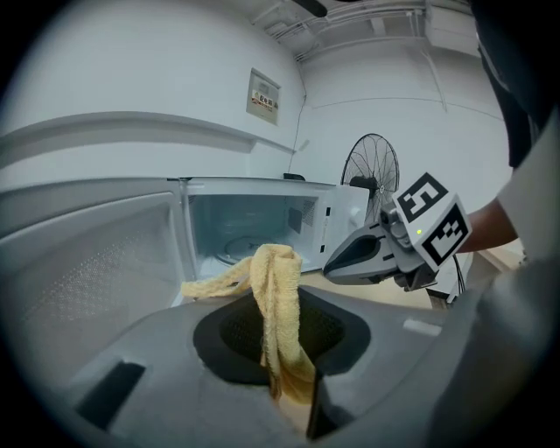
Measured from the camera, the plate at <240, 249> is 38.7 centimetres away.
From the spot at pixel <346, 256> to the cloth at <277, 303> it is 14.9 centimetres.
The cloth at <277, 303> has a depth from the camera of 8.7 centimetres.
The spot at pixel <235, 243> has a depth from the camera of 42.0 centimetres.
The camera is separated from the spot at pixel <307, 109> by 149.1 centimetres.
